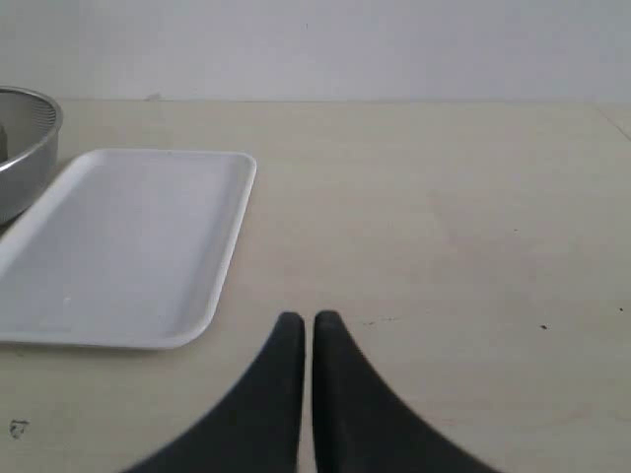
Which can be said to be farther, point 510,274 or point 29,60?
point 29,60

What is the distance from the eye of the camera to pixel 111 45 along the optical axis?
64.3 centimetres

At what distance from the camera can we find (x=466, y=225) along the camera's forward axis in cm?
44.7

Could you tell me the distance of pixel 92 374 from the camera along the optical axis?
31.4 centimetres

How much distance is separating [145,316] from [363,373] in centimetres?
30.1

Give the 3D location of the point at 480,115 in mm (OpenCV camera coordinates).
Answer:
(220, -132, 647)

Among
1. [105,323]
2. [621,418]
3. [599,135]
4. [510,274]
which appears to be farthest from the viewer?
[599,135]

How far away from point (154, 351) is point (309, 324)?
0.26m

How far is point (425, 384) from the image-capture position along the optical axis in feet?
1.01

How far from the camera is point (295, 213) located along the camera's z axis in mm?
462

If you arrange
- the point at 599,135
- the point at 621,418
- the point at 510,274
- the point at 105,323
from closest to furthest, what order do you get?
the point at 621,418, the point at 105,323, the point at 510,274, the point at 599,135

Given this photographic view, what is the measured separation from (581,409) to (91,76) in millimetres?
671

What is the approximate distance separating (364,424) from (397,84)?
0.64 metres

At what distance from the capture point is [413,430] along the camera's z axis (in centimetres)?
7.1

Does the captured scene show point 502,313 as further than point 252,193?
No

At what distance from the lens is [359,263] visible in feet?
1.32

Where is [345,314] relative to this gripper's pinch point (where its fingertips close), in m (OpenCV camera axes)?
(0.023, 0.041, 0.235)

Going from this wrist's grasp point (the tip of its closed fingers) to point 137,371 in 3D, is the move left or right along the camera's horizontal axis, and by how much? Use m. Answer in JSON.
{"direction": "left", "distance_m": 0.113}

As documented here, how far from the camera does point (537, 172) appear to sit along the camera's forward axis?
52.3cm

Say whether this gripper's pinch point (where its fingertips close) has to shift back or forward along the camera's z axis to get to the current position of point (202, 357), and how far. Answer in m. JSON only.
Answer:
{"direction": "forward", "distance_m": 0.205}

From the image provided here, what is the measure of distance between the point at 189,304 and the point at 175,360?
5.0 centimetres

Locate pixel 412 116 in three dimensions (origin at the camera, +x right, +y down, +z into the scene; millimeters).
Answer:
(130, -131, 645)

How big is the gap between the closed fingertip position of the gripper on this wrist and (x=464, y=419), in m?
0.21

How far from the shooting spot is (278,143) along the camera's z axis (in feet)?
1.91

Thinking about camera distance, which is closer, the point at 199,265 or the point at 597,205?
the point at 199,265

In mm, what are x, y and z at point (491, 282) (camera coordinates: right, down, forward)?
(139, 53, 384)

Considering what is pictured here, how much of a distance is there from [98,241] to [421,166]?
0.33 metres
